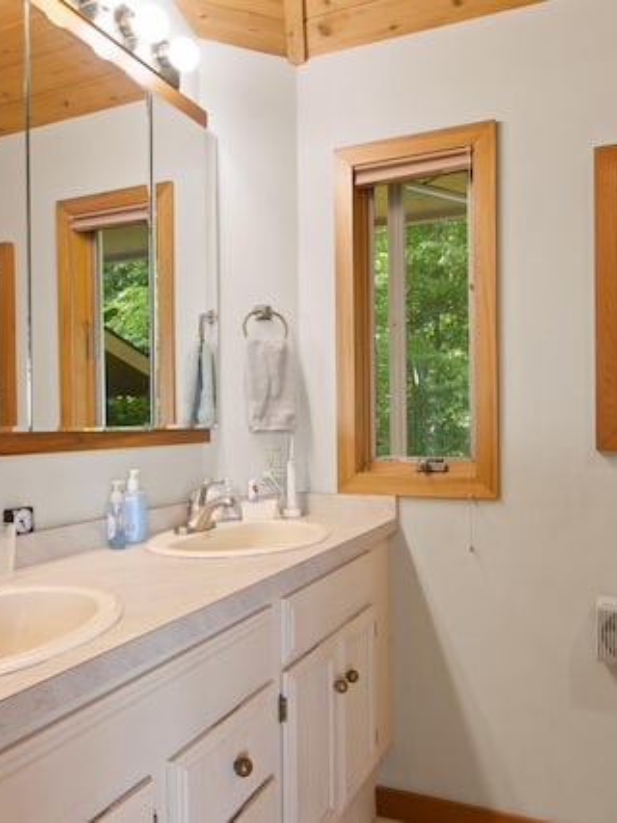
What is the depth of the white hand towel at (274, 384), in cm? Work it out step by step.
Endpoints: (270, 335), (273, 432)
Real span: about 32.0 cm
Span in the image = sqrt((273 - 270)^2 + (432 - 335)^2) = 97 px
Focal length: about 600 px
Depth = focal length * real span / span in the image = 600 * 32.0 / 97 = 197.9 cm
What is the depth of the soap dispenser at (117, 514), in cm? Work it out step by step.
Endpoints: (114, 480), (117, 549)
Real span: about 17.8 cm
Span in the image = sqrt((117 - 114)^2 + (549 - 480)^2) = 69 px
Depth = focal length * real span / span in the image = 600 * 17.8 / 69 = 154.8 cm
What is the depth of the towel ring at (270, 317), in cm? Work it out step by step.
Endpoints: (241, 323), (288, 323)
Real span: about 15.7 cm
Span in the image = 288 - 241 = 47 px
Depth = focal length * real span / span in the image = 600 * 15.7 / 47 = 200.4 cm
